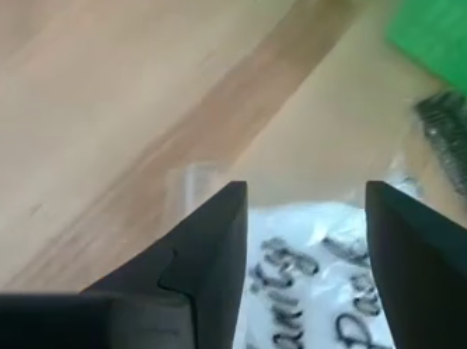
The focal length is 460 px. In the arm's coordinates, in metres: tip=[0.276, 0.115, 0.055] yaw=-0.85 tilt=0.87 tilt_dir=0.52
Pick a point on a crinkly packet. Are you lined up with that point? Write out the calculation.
Crinkly packet: pixel (310, 281)
Going straight down, the gripper lands at: (279, 234)
Gap right in the picture ≈ 0.010 m
Gap up in the picture ≈ -0.013 m
Picture right, in the arm's axes = (cos(yaw), sin(yaw)) = (cos(-0.85), sin(-0.85)) = (0.660, -0.751)
Picture up, in the arm's axes = (-sin(yaw), cos(yaw)) = (0.751, 0.660)
Move = gap right × picture right + gap up × picture up = 0.010 × (0.660, -0.751) + (-0.013) × (0.751, 0.660) = (-0.003, -0.016) m
New position = tip + move = (0.276, 0.115) + (-0.003, -0.016) = (0.273, 0.099) m
Length of the move = √((-0.003)² + (-0.016)²) = 0.016 m
Lined up (within 0.02 m)? 0.016 < 0.02, so yes
